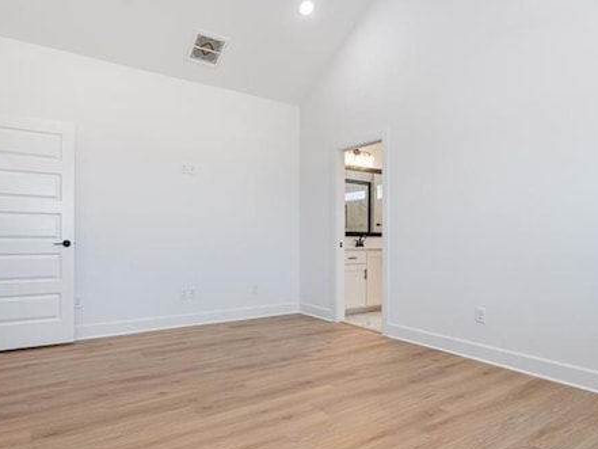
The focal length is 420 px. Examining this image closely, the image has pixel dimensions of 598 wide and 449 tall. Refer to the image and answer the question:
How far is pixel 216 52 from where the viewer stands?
4.45 meters

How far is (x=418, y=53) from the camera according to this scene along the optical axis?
3975 millimetres

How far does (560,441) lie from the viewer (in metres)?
2.07

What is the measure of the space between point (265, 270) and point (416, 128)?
2.46m

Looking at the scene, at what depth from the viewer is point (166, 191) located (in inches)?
177

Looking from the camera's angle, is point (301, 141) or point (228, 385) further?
point (301, 141)

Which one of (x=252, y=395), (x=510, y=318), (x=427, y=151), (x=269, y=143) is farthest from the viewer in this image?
(x=269, y=143)

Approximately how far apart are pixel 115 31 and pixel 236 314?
3.20m

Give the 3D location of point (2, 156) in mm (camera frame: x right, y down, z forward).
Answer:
(-2583, -587, 3585)

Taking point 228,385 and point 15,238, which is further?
point 15,238

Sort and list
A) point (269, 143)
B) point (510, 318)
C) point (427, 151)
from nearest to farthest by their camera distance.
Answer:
point (510, 318) → point (427, 151) → point (269, 143)

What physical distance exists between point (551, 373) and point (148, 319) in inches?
143

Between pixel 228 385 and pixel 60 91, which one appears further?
pixel 60 91

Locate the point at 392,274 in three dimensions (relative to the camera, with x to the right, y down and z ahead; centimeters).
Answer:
(93, 50, 416)

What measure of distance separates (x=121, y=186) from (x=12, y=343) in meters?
1.72

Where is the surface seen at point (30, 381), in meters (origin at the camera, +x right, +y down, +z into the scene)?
(-1.88, 1.10, 2.85)

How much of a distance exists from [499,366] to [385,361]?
859 millimetres

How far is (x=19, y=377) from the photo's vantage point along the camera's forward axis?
9.59 feet

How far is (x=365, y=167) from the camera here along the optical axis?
636cm

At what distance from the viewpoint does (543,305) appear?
3.04 meters

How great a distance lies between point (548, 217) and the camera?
9.88ft

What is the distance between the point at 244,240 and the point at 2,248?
7.94 ft

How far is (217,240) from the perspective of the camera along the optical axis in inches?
190
